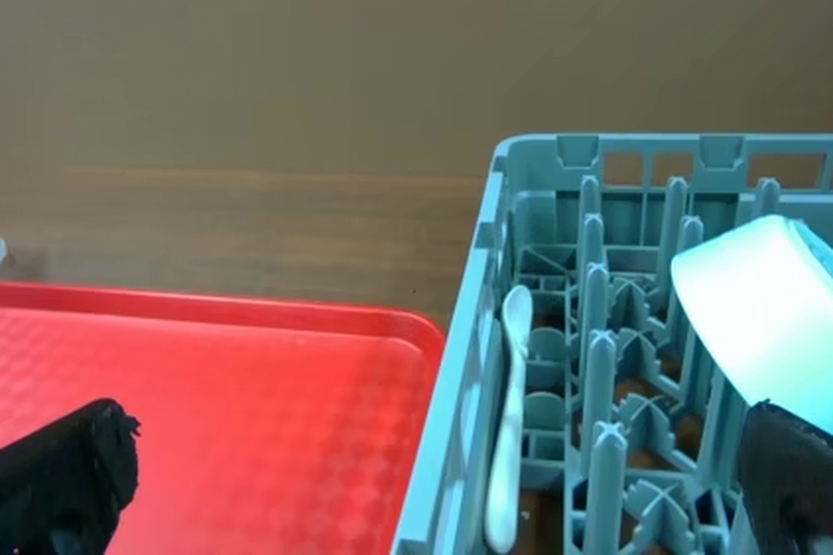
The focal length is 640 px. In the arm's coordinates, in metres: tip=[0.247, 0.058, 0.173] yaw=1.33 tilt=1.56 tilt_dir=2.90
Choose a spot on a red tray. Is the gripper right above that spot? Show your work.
Red tray: at (272, 388)
Where the gripper would land: below the image
Offset right in the image ≈ -0.112 m
Offset up in the image ≈ 0.228 m
Image right, in the arm's axes = (cos(yaw), sin(yaw)) = (cos(1.33), sin(1.33)) = (0.238, 0.971)
Image up, in the arm's axes = (-sin(yaw), cos(yaw)) = (-0.971, 0.238)
Move = offset right · image right + offset up · image up = -0.112 · (0.238, 0.971) + 0.228 · (-0.971, 0.238) = (-0.248, -0.054) m
Target = tip + move = (0.247, 0.058) + (-0.248, -0.054) = (-0.001, 0.004) m
Distance to move = √((-0.248)² + (-0.054)²) = 0.254 m
Lined up (within 0.02 m)? 0.254 ≥ 0.02, so no
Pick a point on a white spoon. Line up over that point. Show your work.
White spoon: at (516, 306)
Where the gripper would land: below the image
Offset right in the image ≈ 0.037 m
Offset up in the image ≈ 0.239 m
Image right, in the arm's axes = (cos(yaw), sin(yaw)) = (cos(1.33), sin(1.33)) = (0.238, 0.971)
Image up, in the arm's axes = (-sin(yaw), cos(yaw)) = (-0.971, 0.238)
Move = offset right · image right + offset up · image up = 0.037 · (0.238, 0.971) + 0.239 · (-0.971, 0.238) = (-0.223, 0.093) m
Target = tip + move = (0.247, 0.058) + (-0.223, 0.093) = (0.024, 0.151) m
Distance to move = √((-0.223)² + 0.093²) = 0.242 m
Lined up before moving (within 0.02 m)? 0.242 ≥ 0.02, so no
